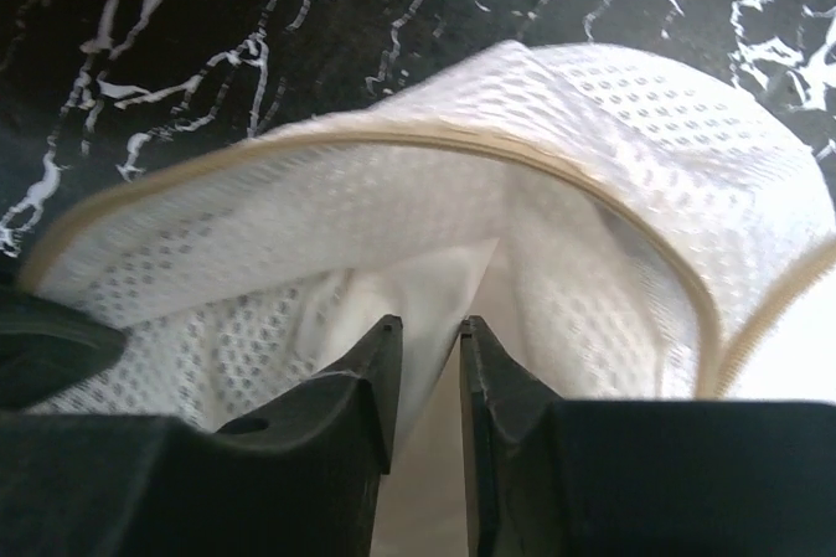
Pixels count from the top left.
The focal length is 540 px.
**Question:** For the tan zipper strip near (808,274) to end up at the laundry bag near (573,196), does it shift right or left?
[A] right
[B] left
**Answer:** [B] left

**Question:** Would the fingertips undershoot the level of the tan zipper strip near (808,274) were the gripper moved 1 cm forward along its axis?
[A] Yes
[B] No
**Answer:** [A] Yes

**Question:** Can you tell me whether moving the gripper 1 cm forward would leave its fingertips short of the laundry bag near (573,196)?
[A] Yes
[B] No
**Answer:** [A] Yes

